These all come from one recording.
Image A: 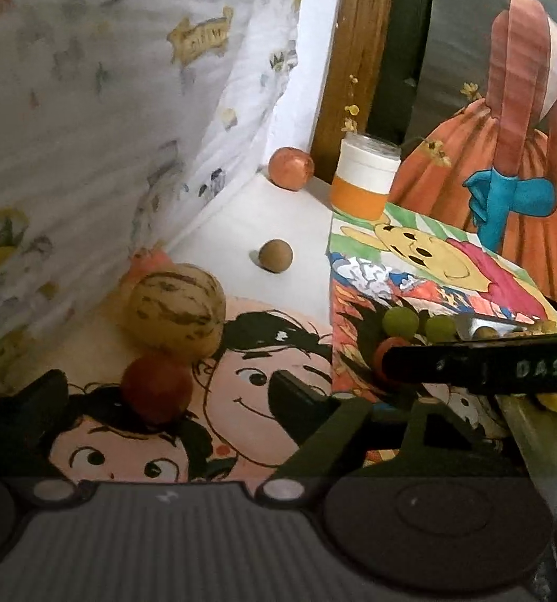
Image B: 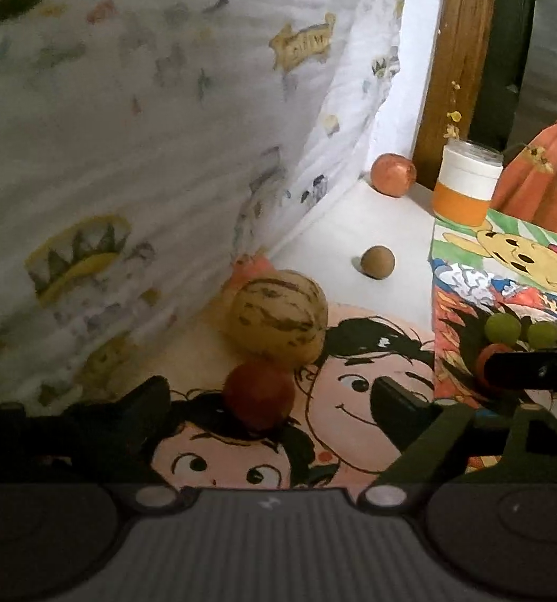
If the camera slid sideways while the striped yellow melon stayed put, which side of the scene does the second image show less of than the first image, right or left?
right
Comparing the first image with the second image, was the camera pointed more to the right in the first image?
yes
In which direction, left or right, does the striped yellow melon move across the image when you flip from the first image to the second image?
right
